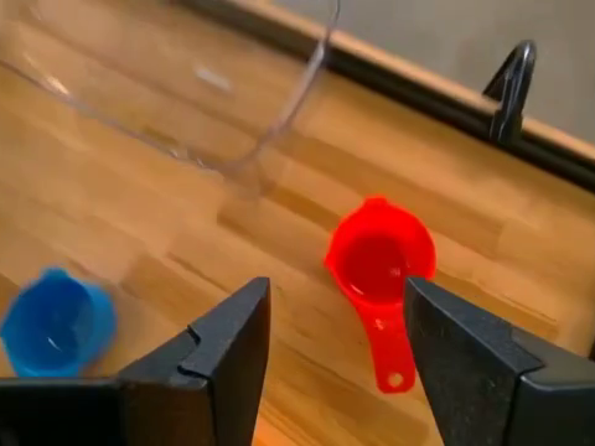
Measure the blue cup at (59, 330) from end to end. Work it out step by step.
Actual span ≈ 7.9 cm
Endpoints: (23, 290), (88, 362)
Span in pixels = √((88 − 23)² + (362 − 290)²) = 97 px
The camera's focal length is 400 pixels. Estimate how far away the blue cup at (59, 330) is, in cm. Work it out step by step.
Distance from the camera = focal length × actual span / span in pixels = 400 × 7.9 / 97 = 32.6 cm
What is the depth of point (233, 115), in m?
0.39
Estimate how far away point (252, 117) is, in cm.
38.9
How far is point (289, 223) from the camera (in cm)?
36.4
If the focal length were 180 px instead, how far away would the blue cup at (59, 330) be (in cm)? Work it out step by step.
Distance from the camera = focal length × actual span / span in pixels = 180 × 7.9 / 97 = 14.7 cm
